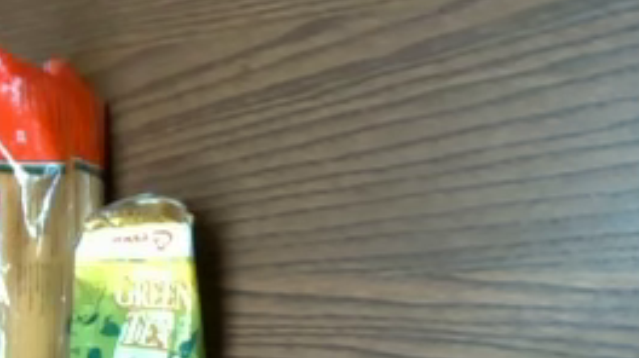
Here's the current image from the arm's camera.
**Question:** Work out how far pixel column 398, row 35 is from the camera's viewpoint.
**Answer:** Approx. 35.3cm.

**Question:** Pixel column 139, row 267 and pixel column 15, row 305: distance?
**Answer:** Approx. 6.2cm.

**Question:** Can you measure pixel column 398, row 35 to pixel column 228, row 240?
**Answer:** Approx. 12.5cm.

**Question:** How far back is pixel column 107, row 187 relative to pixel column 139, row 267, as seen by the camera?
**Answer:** Approx. 5.7cm.

